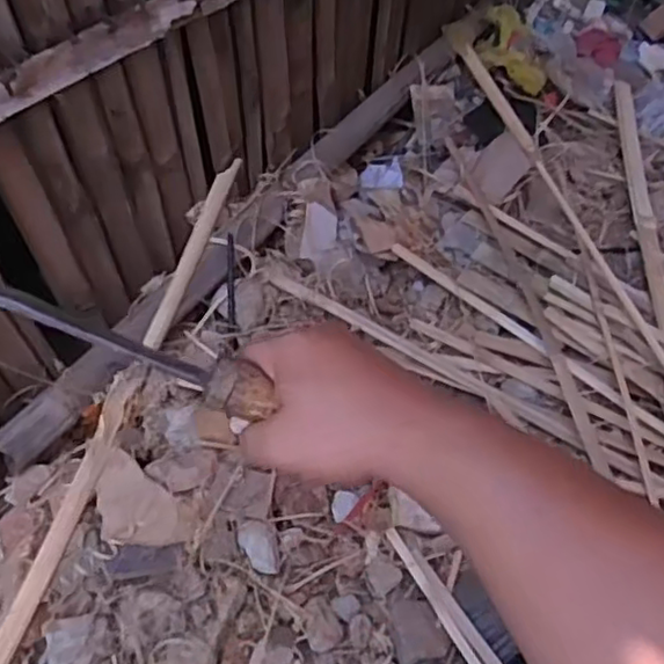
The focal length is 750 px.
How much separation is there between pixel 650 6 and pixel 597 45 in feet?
0.460

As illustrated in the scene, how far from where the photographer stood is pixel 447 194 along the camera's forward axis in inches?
38.82

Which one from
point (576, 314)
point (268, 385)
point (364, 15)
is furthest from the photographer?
point (364, 15)

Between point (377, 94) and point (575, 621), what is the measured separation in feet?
2.887

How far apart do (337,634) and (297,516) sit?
117 mm

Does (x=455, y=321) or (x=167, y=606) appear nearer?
(x=167, y=606)

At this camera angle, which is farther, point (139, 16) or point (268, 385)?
point (139, 16)

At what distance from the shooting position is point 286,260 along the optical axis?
904 mm

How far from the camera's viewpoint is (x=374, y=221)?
94.7 centimetres

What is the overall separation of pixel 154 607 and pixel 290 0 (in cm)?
62.7

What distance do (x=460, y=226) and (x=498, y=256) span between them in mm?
74

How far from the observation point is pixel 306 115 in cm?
94.0

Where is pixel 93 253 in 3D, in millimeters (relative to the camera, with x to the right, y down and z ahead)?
(-234, -77, 734)

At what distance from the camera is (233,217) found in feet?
2.844

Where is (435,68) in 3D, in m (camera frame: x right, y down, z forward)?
(0.153, -0.390, 1.116)

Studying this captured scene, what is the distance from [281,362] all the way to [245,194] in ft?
1.736

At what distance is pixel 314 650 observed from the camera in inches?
27.56

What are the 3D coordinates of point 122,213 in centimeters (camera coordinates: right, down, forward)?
(-20.7, -11.7, 74.1)

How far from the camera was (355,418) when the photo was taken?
14.47 inches

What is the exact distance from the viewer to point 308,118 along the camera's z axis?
94.5 cm

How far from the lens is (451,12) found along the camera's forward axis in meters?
1.156

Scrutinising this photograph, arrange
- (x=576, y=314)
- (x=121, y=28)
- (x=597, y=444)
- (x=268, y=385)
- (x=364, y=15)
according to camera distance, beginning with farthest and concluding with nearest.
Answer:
(x=364, y=15) → (x=576, y=314) → (x=597, y=444) → (x=121, y=28) → (x=268, y=385)

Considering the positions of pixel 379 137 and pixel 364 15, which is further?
pixel 379 137
